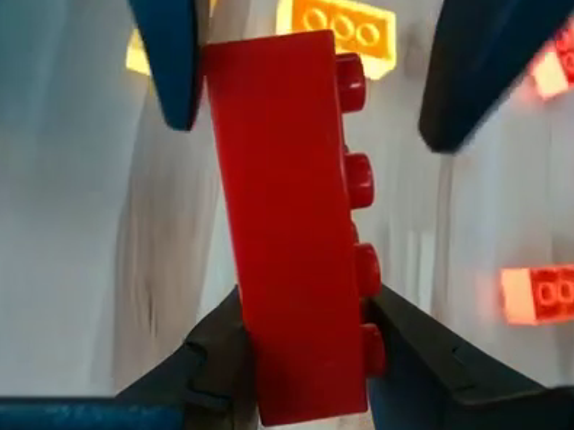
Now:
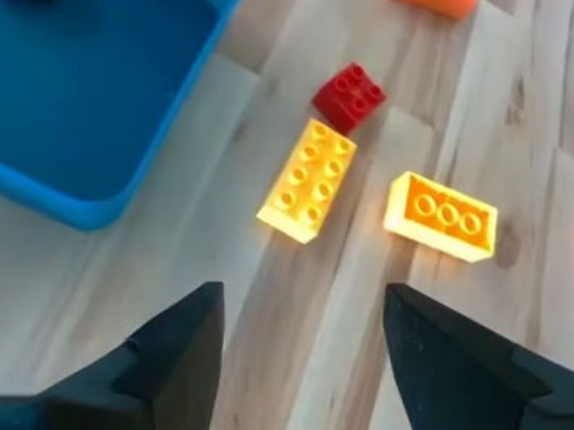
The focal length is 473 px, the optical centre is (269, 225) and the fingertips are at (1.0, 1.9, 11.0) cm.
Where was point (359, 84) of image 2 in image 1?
out of view
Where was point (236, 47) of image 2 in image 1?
out of view
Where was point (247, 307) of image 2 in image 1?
[135, 174]
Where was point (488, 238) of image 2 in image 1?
[390, 48]
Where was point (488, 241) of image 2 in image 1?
[390, 51]
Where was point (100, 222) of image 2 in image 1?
out of view
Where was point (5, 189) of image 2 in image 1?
out of view
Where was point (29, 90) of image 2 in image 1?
out of view
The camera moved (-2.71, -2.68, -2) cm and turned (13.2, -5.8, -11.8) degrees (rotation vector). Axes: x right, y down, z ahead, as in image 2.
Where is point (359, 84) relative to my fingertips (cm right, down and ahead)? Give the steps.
Same point in image 1: out of view, so can't triangulate
Estimated depth ≈ 28.8 cm
Right of the camera = (x - centre x) * depth / focal length = (359 - 269) * 28.8 / 473 = 5.5 cm
Down from the camera = (y - centre y) * depth / focal length = (84 - 225) * 28.8 / 473 = -8.6 cm
Offset = (right, down, depth) - fingertips = (5.5, -8.6, 28.8) - (1.0, 1.9, 11.0) = (4.5, -10.5, 17.8) cm
If I closed now, would that point be between the fingertips? no
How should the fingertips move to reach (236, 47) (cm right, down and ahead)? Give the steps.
Same point in image 1: out of view, so can't triangulate
Estimated depth ≈ 29.1 cm
Right of the camera = (x - centre x) * depth / focal length = (236 - 269) * 29.1 / 473 = -2.0 cm
Down from the camera = (y - centre y) * depth / focal length = (47 - 225) * 29.1 / 473 = -11.0 cm
Offset = (right, down, depth) - fingertips = (-2.0, -11.0, 29.1) - (1.0, 1.9, 11.0) = (-3.0, -12.9, 18.1) cm
If I closed now, would that point be between the fingertips? no
